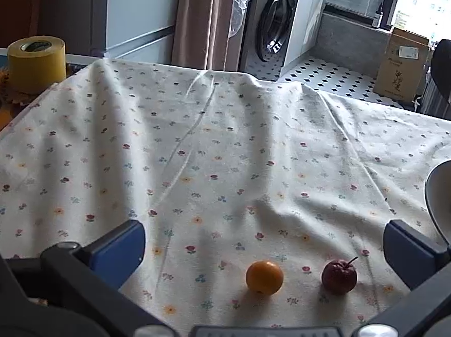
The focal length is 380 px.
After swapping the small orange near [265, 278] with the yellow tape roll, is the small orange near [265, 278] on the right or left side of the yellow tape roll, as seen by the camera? left
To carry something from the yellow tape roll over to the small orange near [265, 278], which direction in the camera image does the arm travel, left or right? right
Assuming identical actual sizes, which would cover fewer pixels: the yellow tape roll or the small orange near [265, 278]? the yellow tape roll
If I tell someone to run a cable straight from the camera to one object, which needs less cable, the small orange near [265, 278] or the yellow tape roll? the small orange
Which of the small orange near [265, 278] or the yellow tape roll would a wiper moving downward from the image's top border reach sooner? the yellow tape roll
